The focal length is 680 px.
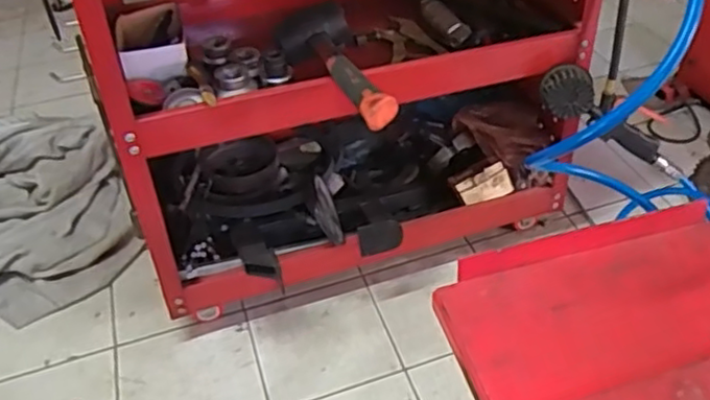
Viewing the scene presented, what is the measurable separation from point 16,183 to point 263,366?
0.65 metres

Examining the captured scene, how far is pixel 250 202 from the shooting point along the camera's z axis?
113.4 centimetres

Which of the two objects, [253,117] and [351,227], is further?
[351,227]

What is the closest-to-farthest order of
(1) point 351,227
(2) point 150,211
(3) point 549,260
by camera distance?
(3) point 549,260 < (2) point 150,211 < (1) point 351,227

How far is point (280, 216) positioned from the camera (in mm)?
1110

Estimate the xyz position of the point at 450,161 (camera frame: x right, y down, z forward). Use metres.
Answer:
(0.167, -0.069, 1.159)

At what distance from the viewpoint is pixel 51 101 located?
1.62 meters

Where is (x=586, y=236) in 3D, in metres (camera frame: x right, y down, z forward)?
(0.256, 0.039, 0.737)

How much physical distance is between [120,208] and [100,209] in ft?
0.11

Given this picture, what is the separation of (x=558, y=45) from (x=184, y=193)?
61.9 cm

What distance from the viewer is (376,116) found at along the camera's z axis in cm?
75.1

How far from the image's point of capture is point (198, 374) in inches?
41.08

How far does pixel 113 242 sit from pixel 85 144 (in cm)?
24.2

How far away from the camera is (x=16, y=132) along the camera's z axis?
4.618 ft

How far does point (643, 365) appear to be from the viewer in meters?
0.62

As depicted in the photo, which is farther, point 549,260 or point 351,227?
point 351,227

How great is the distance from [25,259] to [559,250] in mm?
884

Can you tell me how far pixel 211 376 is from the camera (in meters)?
1.04

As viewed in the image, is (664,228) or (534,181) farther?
(534,181)

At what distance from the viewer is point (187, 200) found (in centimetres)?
108.8

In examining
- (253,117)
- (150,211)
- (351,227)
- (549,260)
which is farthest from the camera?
(351,227)

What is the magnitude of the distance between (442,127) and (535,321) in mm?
588

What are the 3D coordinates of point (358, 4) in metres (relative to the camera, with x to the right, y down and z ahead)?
(0.009, -0.345, 1.176)
